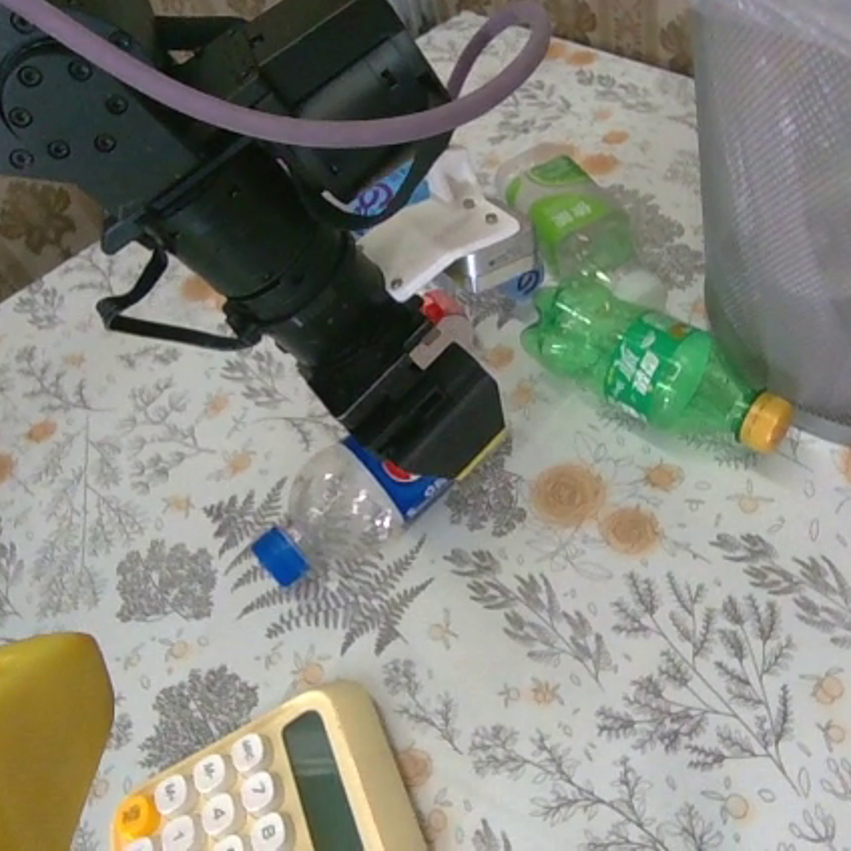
> If this photo were printed across a two-page spread, which page would the green bottle near <647, 360> be on, left or right?
right
> If this image were displayed mirrored, would the green bottle near <647, 360> show up on the left or right half?
left
